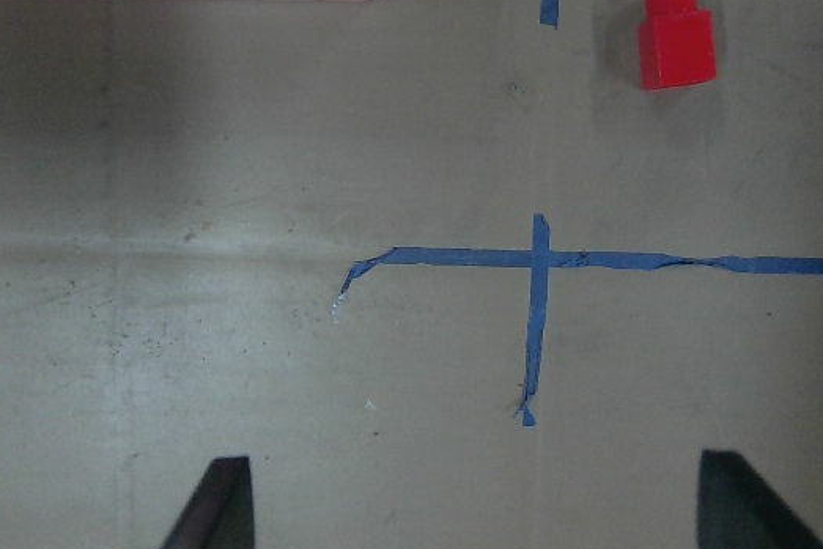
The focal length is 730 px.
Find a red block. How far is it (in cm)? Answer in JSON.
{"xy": [677, 33], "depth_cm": 38.6}
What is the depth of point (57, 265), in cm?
43.4
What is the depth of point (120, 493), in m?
0.448
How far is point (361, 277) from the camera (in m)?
0.432
